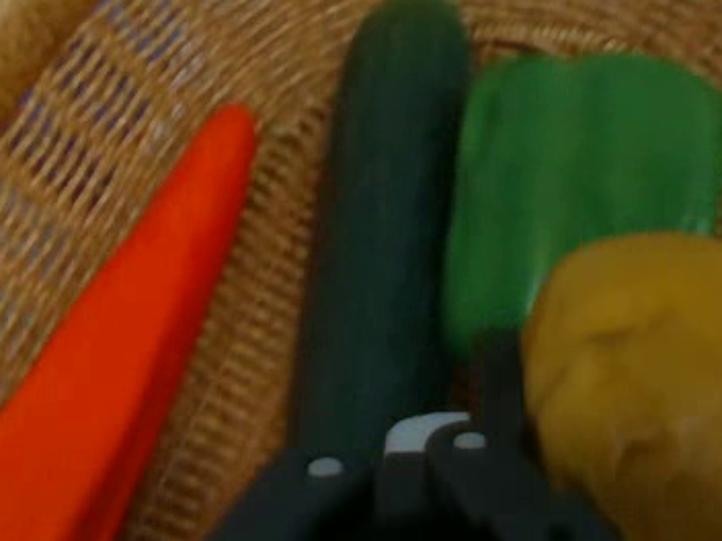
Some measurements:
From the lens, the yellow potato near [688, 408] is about 5.9 in away.
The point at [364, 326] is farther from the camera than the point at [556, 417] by 4.9 in.
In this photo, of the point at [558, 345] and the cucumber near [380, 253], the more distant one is the cucumber near [380, 253].
